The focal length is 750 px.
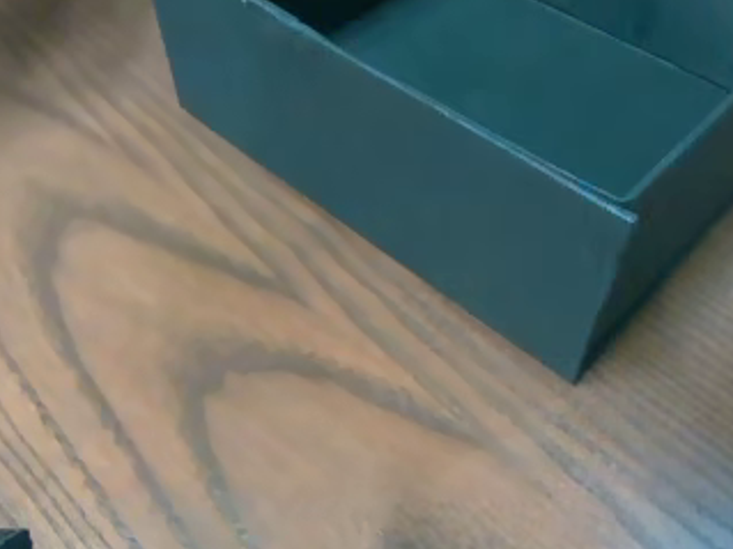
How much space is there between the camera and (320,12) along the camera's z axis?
349 millimetres

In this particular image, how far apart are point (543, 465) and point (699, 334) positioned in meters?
0.079

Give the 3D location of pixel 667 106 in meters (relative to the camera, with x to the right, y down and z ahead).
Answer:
(0.131, -0.072, 0.324)

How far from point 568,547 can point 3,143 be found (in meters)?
0.271

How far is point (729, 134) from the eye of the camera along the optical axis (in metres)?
0.220

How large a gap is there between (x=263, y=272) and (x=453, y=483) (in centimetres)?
10.4

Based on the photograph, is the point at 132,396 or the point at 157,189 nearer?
the point at 132,396

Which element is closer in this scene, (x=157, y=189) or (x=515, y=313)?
(x=515, y=313)

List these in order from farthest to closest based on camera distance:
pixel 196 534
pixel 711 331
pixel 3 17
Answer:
pixel 3 17 > pixel 711 331 > pixel 196 534

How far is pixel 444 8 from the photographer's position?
0.375 meters

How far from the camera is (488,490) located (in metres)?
0.219

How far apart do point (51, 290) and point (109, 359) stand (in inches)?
1.55

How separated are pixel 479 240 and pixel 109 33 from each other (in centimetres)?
23.4

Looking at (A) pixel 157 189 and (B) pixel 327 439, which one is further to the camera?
(A) pixel 157 189

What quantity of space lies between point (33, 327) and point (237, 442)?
0.086m

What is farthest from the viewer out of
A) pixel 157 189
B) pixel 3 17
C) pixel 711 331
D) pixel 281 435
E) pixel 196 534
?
pixel 3 17

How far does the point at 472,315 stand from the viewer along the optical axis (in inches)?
10.24

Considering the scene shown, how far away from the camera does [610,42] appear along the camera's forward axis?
35.4 centimetres

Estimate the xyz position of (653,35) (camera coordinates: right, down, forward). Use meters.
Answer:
(0.130, -0.108, 0.339)

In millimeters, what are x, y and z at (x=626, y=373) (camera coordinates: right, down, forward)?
(87, 33, 245)

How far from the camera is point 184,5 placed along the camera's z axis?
0.268 m

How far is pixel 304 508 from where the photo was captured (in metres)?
0.216

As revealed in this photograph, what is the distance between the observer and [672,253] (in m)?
0.255
